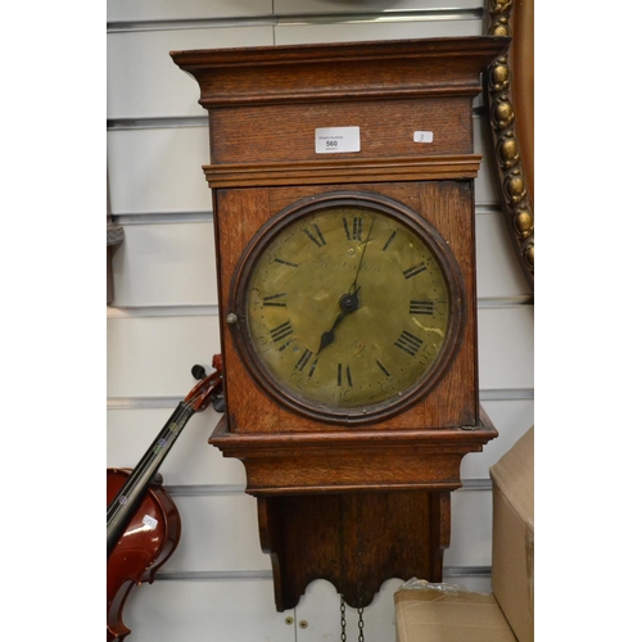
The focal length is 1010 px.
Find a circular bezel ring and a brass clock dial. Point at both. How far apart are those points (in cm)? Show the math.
Circular bezel ring: at (321, 407), depth ≈ 104.7 cm
Brass clock dial: at (348, 306), depth ≈ 102.9 cm
Offset across the image ≈ 10.8 cm
Depth offset = 104.7 − 102.9 = 1.8 cm
Straight-line distance = √(offset across the image² + depth offset²) = √(10.8² + 1.8²) = 10.9 cm
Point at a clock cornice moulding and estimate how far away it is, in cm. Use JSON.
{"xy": [339, 69], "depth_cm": 102.3}
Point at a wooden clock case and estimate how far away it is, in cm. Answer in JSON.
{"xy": [275, 167], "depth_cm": 102.9}
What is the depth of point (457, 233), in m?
1.032
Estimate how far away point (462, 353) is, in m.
1.042
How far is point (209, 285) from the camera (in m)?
1.254
